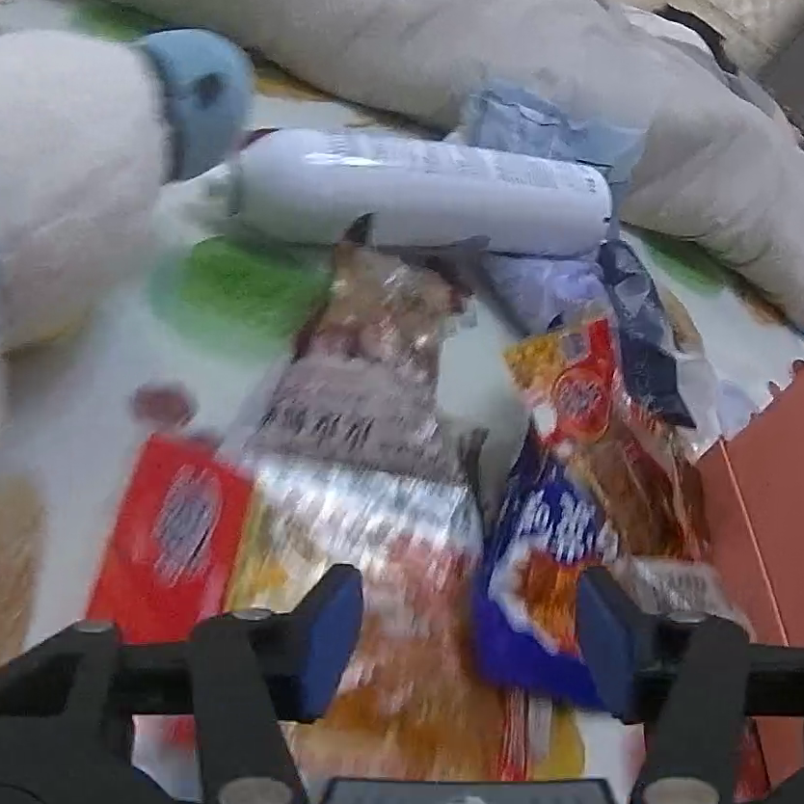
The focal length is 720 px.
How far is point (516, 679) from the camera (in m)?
0.25
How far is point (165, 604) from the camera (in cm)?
20.1
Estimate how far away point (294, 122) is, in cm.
43.8
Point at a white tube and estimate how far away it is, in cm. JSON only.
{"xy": [297, 185], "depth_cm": 31.7}
